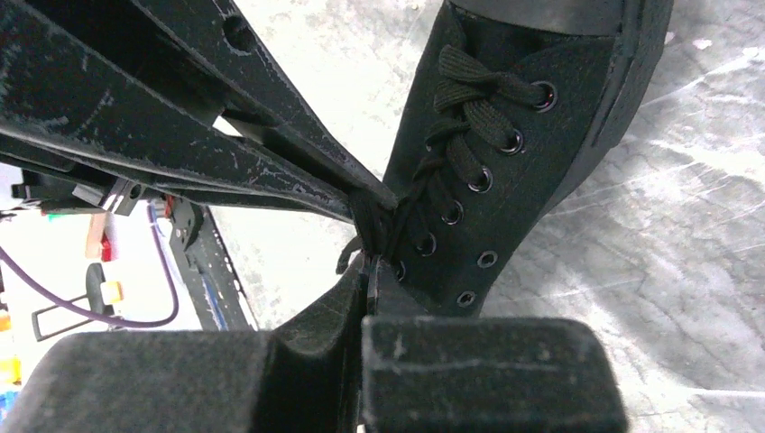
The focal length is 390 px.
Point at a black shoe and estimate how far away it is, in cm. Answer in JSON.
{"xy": [535, 69], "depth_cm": 12.3}
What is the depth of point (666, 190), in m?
0.141
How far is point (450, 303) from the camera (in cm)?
15.0
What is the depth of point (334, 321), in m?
0.084
